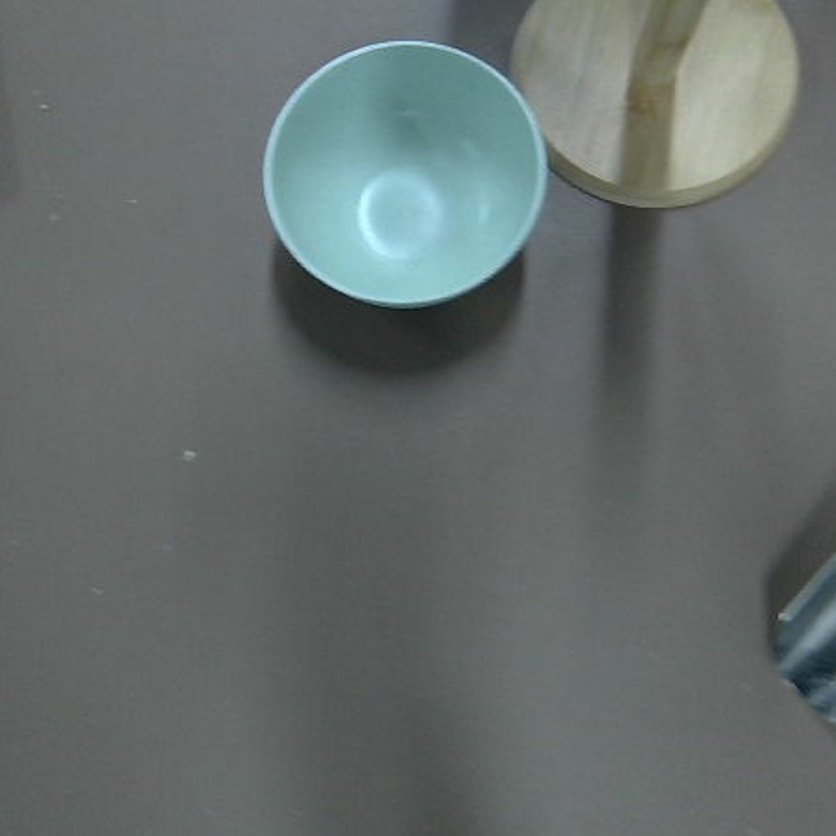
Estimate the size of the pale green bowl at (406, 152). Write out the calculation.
Real span: about 13.4 cm
Edge pixels: (264, 173), (545, 173)
Span in pixels = 545 - 264 = 281 px
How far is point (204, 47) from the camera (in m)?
0.497
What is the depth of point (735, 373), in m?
0.436
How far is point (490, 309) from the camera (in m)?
0.454
